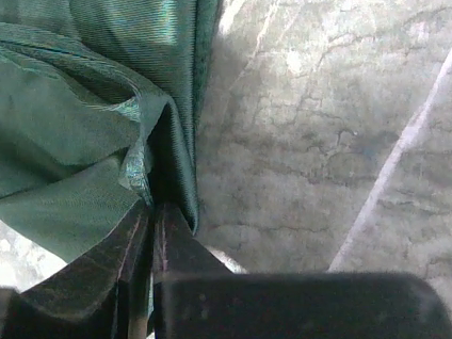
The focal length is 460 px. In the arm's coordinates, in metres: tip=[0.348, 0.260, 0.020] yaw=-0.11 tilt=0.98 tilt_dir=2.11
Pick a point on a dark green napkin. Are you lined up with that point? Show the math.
Dark green napkin: pixel (20, 77)
Going straight down, the gripper lands at: (176, 205)
Offset right in the picture ≈ -0.085 m
Offset up in the picture ≈ 0.043 m
Picture right, in the arm's axes = (cos(yaw), sin(yaw)) = (cos(-0.11), sin(-0.11)) = (0.994, -0.110)
Picture up, in the arm's axes = (-sin(yaw), cos(yaw)) = (0.110, 0.994)
Move = offset right × picture right + offset up × picture up = -0.085 × (0.994, -0.110) + 0.043 × (0.110, 0.994) = (-0.080, 0.052) m
New position = tip + move = (0.348, 0.260) + (-0.080, 0.052) = (0.268, 0.312) m
Distance to move = √((-0.080)² + 0.052²) = 0.095 m
Lined up (within 0.02 m)? 0.095 ≥ 0.02, so no
